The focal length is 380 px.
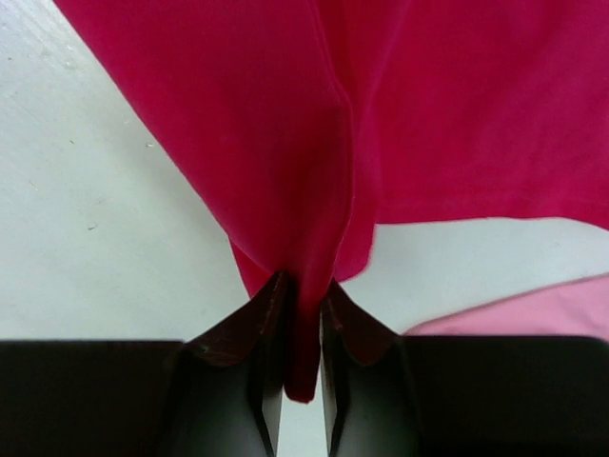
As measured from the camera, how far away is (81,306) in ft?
0.661

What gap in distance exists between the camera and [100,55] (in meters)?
0.127

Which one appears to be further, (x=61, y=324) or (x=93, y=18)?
(x=61, y=324)

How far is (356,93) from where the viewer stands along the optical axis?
0.498 ft

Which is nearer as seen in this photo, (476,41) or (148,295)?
(476,41)

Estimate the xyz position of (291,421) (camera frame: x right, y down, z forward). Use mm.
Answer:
(-9, 174, 334)

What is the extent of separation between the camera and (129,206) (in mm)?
168

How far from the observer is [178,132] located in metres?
0.148

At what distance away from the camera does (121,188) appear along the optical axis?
0.531 feet

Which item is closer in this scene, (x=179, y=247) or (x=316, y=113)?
(x=316, y=113)

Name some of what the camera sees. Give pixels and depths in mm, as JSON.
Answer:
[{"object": "pale pink t-shirt", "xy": [533, 309], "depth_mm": 279}, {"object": "crimson cloth", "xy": [285, 162], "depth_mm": 161}]

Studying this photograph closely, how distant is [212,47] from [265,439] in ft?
0.401

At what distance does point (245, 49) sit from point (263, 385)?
0.375 ft

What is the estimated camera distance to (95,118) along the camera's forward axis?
14.2cm

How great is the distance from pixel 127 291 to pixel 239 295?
0.197ft

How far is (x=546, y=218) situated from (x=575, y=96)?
0.251ft

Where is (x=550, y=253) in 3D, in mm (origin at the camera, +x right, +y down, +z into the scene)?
(167, 18, 248)

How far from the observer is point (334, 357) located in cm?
6.5
